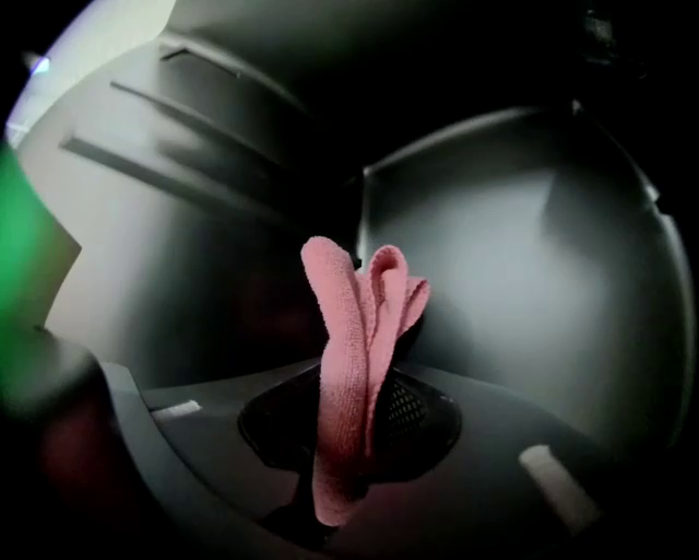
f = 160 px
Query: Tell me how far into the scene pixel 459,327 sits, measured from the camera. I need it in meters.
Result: 0.105 m
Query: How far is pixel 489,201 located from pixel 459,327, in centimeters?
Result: 10.6 cm
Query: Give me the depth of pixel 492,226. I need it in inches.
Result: 4.1 in
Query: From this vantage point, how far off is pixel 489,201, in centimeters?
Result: 10.7 cm
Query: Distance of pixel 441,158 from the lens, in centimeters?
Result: 14.2 cm
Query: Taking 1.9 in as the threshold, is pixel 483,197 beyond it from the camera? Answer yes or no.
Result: yes
